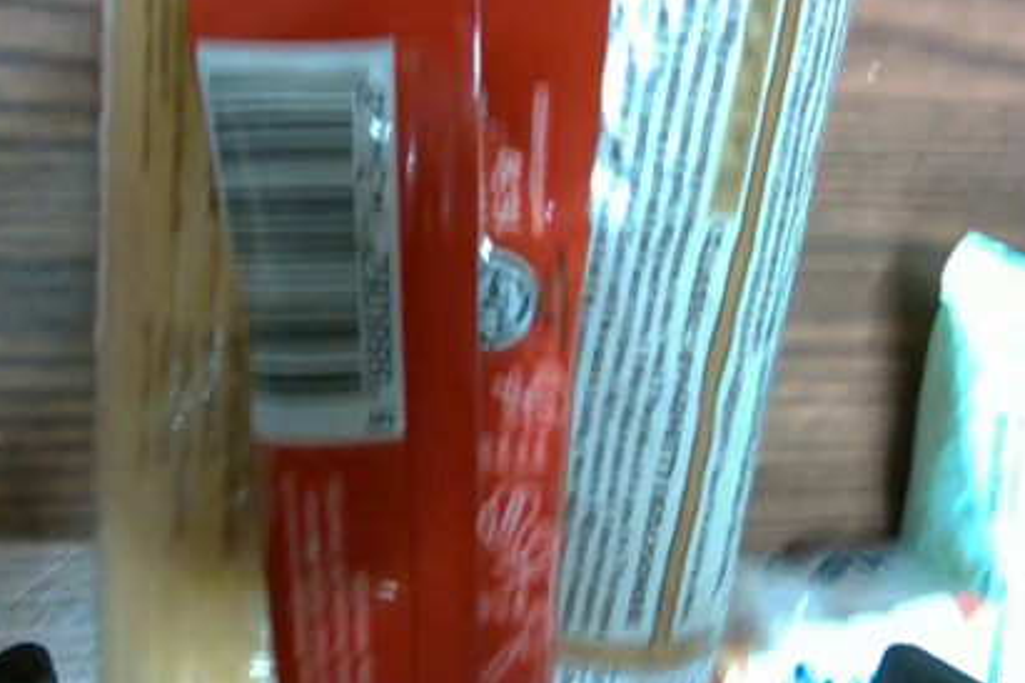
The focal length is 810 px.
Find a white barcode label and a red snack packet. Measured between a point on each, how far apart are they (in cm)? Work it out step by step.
White barcode label: at (295, 93), depth ~ 6.5 cm
Red snack packet: at (412, 537), depth ~ 7.5 cm
Gap across the image ~ 3.8 cm
Depth gap = 7.5 - 6.5 = 1.0 cm
Total distance = sqrt(gap across the image**2 + depth gap**2) = sqrt(3.8**2 + 1.0**2) = 3.9 cm
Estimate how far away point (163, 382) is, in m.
0.08
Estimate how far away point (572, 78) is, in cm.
7.1
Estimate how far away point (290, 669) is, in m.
0.08
